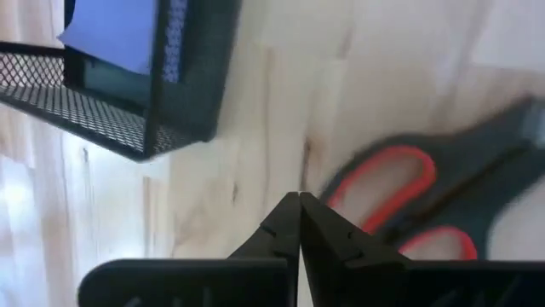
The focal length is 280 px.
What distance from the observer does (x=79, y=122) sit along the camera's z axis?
0.122 meters

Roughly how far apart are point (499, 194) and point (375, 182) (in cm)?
4.4

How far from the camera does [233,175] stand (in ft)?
0.492

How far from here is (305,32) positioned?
120mm

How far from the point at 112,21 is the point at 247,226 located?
13.0 cm

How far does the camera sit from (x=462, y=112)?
4.16 inches

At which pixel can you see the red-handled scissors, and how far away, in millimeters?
[409,200], 118 millimeters

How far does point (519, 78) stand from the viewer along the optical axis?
0.319 feet

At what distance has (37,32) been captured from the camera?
0.595ft

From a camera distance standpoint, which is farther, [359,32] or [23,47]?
[23,47]

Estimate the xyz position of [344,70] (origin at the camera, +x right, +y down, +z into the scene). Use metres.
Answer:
(0.030, -0.036, 0.118)

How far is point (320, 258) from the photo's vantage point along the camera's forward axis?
76 millimetres

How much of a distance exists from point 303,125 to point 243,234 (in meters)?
0.071

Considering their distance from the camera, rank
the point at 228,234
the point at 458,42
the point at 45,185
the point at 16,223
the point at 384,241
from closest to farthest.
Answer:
the point at 458,42, the point at 384,241, the point at 228,234, the point at 45,185, the point at 16,223

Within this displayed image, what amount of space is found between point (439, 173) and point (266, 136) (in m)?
0.077

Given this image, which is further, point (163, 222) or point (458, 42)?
point (163, 222)

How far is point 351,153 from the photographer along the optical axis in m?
0.125

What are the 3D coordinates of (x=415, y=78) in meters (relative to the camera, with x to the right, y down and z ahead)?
(0.056, -0.030, 0.109)
